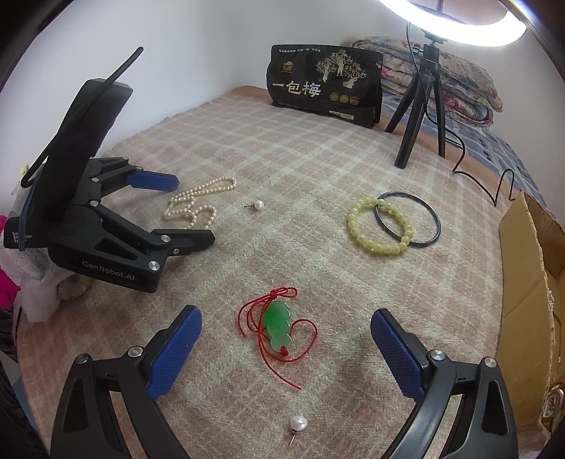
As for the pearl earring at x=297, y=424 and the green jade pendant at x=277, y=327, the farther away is the green jade pendant.
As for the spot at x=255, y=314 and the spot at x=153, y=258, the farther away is the spot at x=255, y=314.
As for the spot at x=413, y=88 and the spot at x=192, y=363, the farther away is the spot at x=413, y=88.
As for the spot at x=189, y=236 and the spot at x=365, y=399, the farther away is the spot at x=189, y=236.
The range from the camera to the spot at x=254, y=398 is 9.7 cm.
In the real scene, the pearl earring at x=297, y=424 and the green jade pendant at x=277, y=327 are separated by 5.9 cm, point to point.
